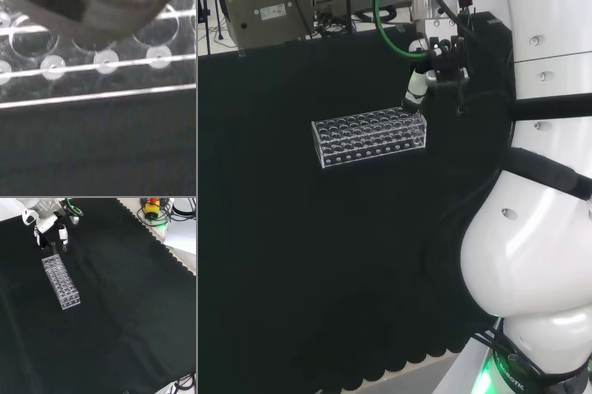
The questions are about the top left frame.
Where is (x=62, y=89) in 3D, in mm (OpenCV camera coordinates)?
(-16, -4, 261)

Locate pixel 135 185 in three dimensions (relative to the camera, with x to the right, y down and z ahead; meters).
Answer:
(0.016, 0.037, 0.242)

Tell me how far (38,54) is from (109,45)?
0.106 feet

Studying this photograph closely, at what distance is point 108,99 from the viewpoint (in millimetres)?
257

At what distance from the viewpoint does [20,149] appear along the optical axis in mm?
255

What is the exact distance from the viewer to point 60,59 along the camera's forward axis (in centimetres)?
26.2

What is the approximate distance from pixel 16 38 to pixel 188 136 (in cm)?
9.2

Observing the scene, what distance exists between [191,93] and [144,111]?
0.075 ft

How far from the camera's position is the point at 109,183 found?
0.244 metres

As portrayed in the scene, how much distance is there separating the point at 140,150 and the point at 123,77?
35 millimetres

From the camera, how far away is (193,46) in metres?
0.255

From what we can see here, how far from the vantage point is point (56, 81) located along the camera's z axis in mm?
263

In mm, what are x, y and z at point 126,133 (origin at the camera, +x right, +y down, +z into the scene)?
(13, 16, 250)

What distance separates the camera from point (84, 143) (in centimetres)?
25.2

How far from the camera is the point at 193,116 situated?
24.8cm

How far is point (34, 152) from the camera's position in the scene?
254mm
